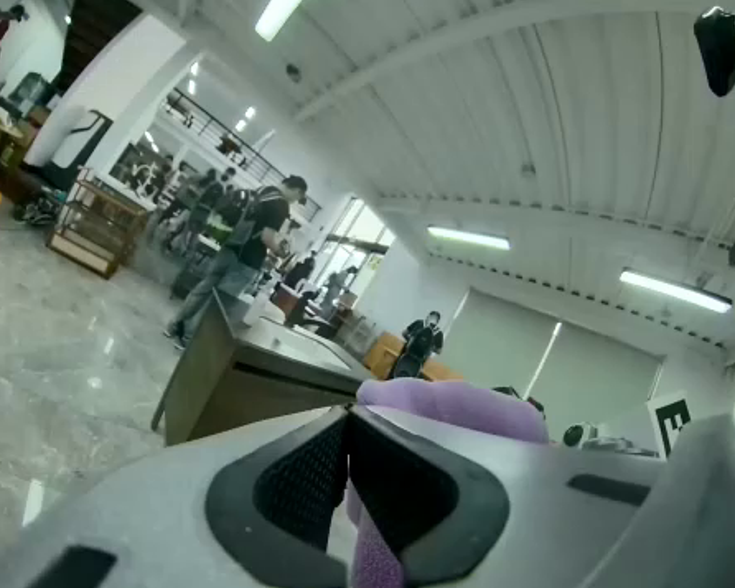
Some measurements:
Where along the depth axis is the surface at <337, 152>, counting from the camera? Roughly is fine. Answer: About 3.43 metres.
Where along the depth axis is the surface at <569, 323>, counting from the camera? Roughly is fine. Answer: About 3.51 metres.
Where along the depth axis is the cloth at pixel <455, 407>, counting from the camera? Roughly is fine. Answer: About 0.15 metres.
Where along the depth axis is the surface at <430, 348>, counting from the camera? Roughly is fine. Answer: About 3.40 metres.
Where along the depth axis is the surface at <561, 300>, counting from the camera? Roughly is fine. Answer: About 3.61 metres.
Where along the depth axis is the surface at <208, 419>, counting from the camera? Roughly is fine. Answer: About 0.61 metres.
